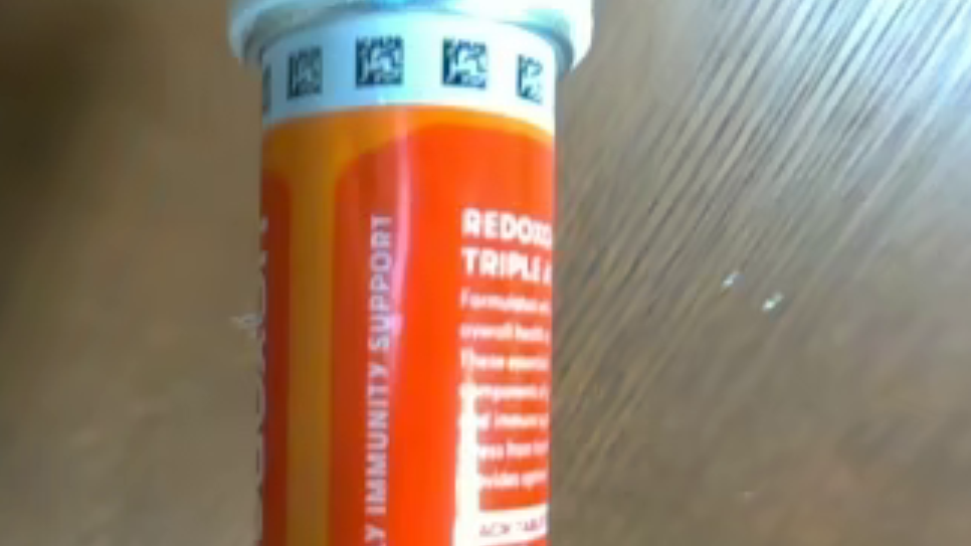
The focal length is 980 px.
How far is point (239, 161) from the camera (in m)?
0.15
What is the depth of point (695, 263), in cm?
17.0
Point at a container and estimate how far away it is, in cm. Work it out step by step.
Location: (408, 22)
Edges: (260, 410), (547, 410)
Span in pixels = 547 - 260 = 287 px
Real span: about 2.4 cm
Depth = focal length * real span / span in pixels = 980 * 2.4 / 287 = 8.2 cm
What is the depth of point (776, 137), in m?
0.16
